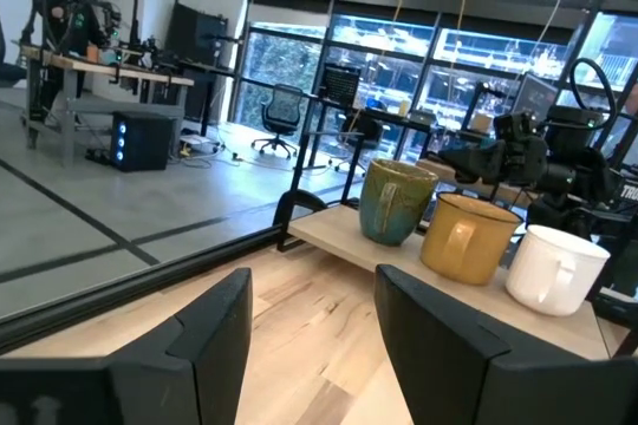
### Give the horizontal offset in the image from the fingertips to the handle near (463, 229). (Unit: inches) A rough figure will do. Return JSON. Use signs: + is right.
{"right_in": 8}

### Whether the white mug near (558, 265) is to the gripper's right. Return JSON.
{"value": true}

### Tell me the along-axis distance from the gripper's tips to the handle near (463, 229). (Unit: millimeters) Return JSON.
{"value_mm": 334}

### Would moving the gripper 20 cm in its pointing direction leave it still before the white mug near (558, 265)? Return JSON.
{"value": true}

